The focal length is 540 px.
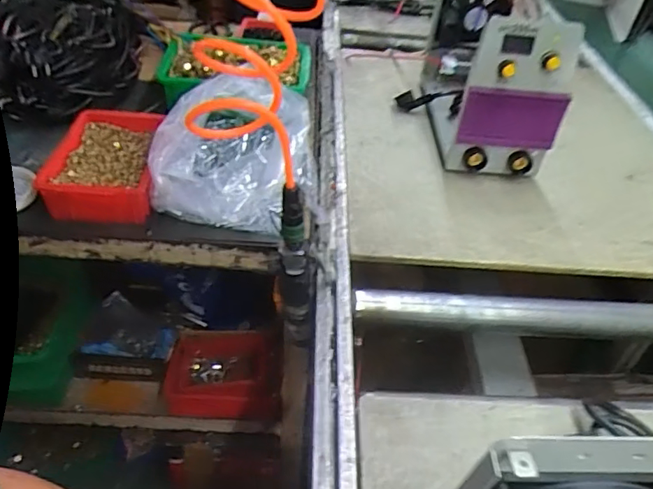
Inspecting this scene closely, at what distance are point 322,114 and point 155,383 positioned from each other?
23.21 inches

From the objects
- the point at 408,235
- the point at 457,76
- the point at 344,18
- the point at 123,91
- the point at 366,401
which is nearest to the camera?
the point at 366,401

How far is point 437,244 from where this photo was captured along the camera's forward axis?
74.2 centimetres

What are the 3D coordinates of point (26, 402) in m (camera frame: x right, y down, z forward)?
(-0.515, 0.272, 0.923)

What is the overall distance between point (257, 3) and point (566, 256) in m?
0.532

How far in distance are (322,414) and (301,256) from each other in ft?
0.585

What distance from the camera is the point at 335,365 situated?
0.590 metres

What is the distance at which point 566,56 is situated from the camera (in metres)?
0.739

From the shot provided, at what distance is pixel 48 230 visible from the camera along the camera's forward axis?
2.221 ft

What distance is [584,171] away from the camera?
35.18 inches

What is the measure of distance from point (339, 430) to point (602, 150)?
72.0 cm

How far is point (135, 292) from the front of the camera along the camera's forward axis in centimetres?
105.7

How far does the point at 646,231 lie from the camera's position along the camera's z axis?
0.802 m

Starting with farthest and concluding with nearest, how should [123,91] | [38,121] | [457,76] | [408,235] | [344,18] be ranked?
1. [344,18]
2. [457,76]
3. [123,91]
4. [38,121]
5. [408,235]

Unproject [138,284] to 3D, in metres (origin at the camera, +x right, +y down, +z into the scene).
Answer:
(-0.369, 0.079, 1.058)

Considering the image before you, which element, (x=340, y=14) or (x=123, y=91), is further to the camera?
(x=340, y=14)

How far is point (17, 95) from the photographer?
844mm

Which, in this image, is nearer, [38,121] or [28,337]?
[38,121]

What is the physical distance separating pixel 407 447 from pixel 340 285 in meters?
0.223

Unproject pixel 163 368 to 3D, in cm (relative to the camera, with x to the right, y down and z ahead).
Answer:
(-29.6, 22.5, 97.5)

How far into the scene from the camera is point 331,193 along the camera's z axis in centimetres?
81.7

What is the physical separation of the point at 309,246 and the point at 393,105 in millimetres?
511

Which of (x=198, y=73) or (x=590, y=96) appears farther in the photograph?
(x=590, y=96)
